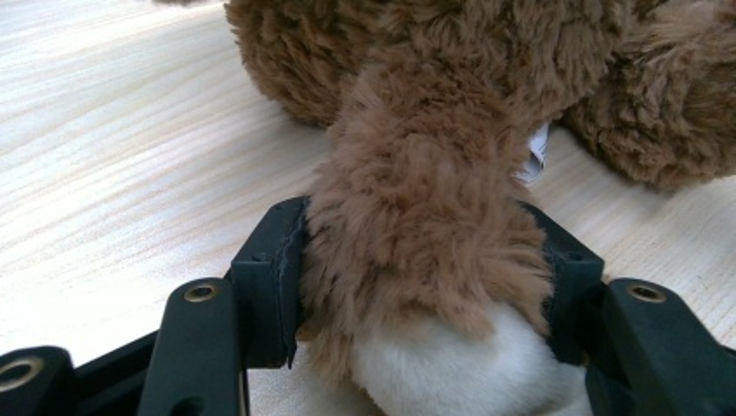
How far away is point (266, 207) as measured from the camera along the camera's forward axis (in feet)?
0.46

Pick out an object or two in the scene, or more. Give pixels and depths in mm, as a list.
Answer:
- white sole (452, 364): 59 mm

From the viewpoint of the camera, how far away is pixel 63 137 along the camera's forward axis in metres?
0.16

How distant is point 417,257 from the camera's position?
0.07 meters

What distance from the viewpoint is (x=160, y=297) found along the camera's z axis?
0.12 m

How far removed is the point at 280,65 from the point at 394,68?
0.209ft

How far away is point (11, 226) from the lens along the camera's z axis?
133mm

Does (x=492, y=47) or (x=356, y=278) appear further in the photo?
(x=492, y=47)

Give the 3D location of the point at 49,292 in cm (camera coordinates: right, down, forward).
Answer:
(-10.1, 2.7, 11.9)

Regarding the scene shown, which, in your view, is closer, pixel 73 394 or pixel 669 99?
pixel 73 394

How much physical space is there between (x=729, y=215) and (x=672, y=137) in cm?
5.0

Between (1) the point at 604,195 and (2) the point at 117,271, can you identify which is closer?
(2) the point at 117,271

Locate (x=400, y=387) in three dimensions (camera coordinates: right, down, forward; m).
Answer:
(0.005, 0.029, 0.060)

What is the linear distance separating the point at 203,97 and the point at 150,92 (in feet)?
0.09

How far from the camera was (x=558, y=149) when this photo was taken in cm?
16.1

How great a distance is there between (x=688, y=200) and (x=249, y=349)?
16.8 cm

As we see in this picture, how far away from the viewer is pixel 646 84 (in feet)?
0.40

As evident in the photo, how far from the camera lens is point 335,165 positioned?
83mm
